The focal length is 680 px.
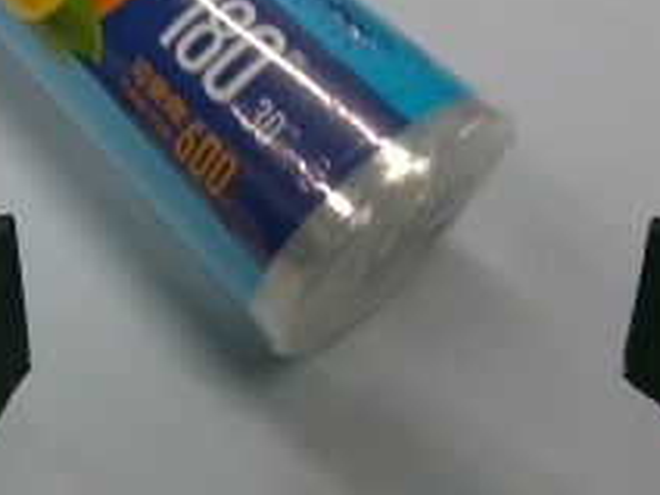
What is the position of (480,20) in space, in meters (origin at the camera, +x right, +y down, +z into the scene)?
(0.044, -0.067, 0.199)

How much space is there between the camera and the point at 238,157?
10.5cm

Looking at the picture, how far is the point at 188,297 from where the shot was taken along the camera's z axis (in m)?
0.142

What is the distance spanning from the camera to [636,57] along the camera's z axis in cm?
20.0

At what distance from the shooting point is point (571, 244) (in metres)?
0.164

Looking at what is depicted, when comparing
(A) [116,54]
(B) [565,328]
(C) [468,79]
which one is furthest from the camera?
(C) [468,79]

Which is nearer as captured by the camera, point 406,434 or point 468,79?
point 406,434

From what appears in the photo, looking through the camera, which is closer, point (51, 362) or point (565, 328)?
point (51, 362)

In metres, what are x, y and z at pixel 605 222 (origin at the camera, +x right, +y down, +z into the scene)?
(0.066, -0.006, 0.169)

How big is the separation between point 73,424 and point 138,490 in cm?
1.8

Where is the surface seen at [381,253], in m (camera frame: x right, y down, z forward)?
(0.008, 0.001, 0.115)

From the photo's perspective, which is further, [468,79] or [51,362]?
[468,79]

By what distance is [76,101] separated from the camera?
0.397 ft

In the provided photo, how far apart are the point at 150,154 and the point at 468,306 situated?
77mm

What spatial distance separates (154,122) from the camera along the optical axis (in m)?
0.110

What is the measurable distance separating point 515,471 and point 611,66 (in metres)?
0.120

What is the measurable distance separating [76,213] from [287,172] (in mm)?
67

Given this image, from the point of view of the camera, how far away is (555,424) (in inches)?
5.56

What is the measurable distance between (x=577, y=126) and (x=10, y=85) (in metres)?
0.147

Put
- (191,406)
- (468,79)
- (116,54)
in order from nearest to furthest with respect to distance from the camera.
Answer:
(116,54)
(191,406)
(468,79)

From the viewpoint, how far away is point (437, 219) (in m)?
0.125

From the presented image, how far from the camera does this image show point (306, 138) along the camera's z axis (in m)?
0.103

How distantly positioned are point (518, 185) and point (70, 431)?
116mm
